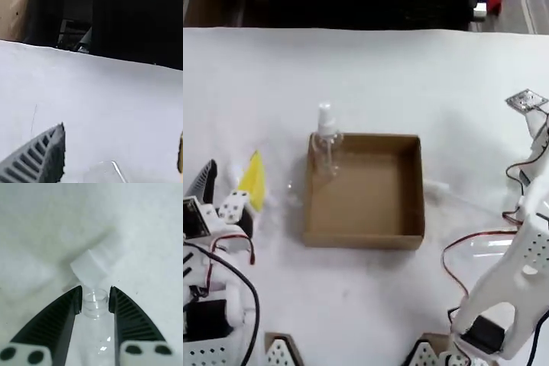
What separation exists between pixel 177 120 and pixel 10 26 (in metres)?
1.412

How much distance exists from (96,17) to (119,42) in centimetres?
7.9

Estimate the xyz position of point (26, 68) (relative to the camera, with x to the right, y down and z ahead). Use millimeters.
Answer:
(-103, -36, 496)

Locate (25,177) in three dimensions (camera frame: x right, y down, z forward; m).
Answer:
(-0.019, 0.025, 0.095)

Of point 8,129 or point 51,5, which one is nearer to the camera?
point 8,129

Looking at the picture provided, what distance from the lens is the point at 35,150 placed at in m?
0.105

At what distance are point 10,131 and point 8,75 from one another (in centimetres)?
12.5

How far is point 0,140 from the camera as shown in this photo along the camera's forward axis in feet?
1.182

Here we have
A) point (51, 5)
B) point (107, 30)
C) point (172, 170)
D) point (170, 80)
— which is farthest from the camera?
point (51, 5)

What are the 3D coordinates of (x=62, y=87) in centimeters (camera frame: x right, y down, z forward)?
(-4.3, -0.6, 46.3)

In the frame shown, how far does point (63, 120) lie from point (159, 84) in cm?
17.8

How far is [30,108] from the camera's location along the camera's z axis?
41.5 cm

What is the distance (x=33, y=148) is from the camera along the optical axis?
0.347 feet

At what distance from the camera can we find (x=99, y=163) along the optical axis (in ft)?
1.139

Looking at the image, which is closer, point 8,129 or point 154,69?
point 8,129

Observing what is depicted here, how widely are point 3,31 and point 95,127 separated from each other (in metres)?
1.315

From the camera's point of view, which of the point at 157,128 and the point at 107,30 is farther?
the point at 107,30

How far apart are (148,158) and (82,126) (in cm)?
8.9

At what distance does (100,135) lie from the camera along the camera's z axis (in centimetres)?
38.5

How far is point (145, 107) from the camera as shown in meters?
0.442

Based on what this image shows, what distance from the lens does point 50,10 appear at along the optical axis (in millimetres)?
2216

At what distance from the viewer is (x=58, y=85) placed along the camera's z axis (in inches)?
18.37

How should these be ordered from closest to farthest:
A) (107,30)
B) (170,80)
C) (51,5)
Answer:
1. (170,80)
2. (107,30)
3. (51,5)
